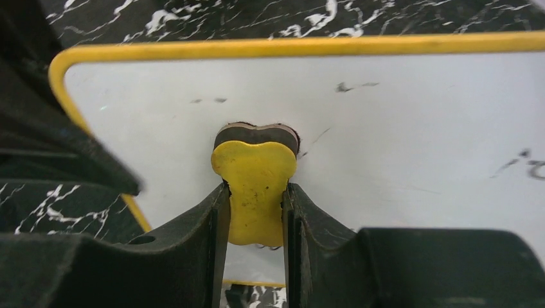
Input: depth check: the point at (365, 61) vs the yellow eraser at (256, 185), which is farther
Output: The yellow eraser at (256, 185)
Input: If you measured from the camera, would the point at (38, 295) or the point at (24, 50) be closer?
Output: The point at (38, 295)
Input: Give me the range from the camera to the point at (281, 93).
Output: Around 11.8 centimetres
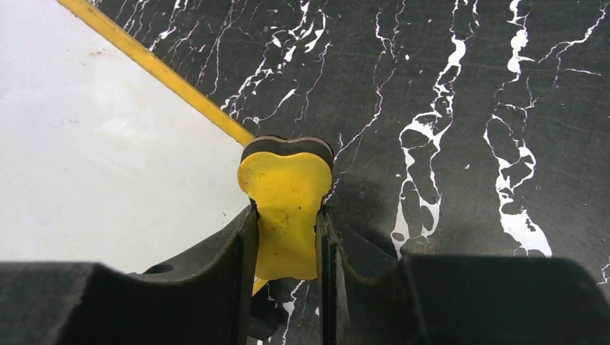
Input: depth check: the point at (401, 34) vs the eraser at (286, 190), which is farther
Output: The point at (401, 34)
Input: If you measured from the camera, would the point at (55, 143) or the point at (471, 251) be closer?
Output: The point at (55, 143)
Input: Give me the range from the camera to the point at (277, 203).
Output: Around 12.7 centimetres
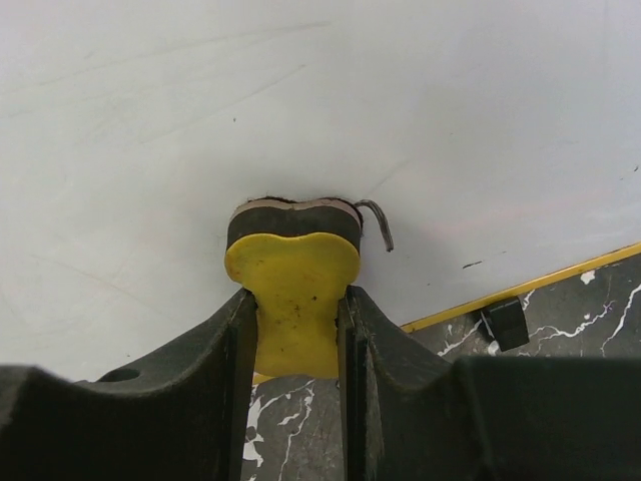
Input: depth check: the yellow eraser at (295, 282) vs the point at (580, 201), which is farther
Output: The point at (580, 201)
Input: If you measured from the camera, would the point at (255, 113) or the point at (30, 280) be closer?
Output: The point at (255, 113)
Input: Give me the range from the camera to the point at (332, 389).
Output: Around 21.4 centimetres
